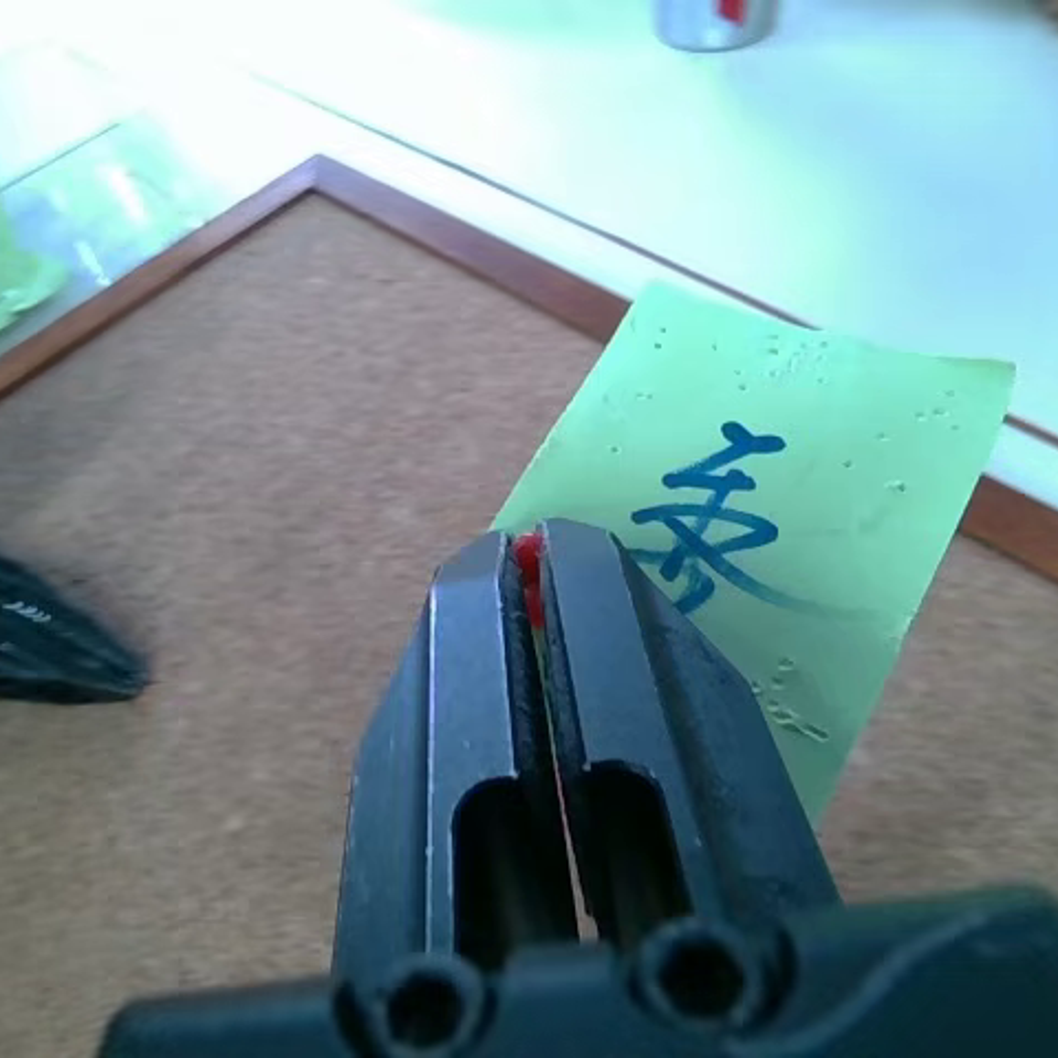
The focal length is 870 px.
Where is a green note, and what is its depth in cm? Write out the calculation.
Location: (785, 472)
Endpoints: (555, 428), (922, 595)
Apparent span = sqrt((922 - 555)^2 + (595 - 428)^2) = 403 px
Actual span: about 5.2 cm
Distance = focal length * actual span / apparent span = 870 * 5.2 / 403 = 11.2 cm
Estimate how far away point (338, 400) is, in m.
0.267
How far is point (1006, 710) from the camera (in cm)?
18.5
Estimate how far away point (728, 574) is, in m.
0.108
